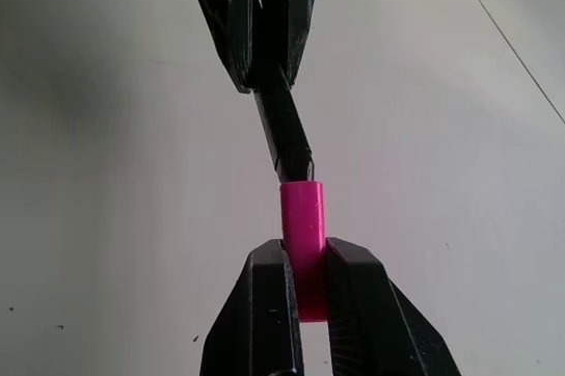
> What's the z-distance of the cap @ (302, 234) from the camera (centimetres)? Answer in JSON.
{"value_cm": 9.2}
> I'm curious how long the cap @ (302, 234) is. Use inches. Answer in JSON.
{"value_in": 1.2}
